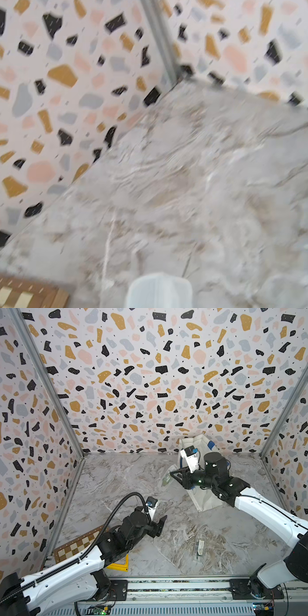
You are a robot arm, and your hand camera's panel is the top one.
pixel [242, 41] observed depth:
0.588 m
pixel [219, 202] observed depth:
0.475 m
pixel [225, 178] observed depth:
0.502 m
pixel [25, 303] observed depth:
0.449 m
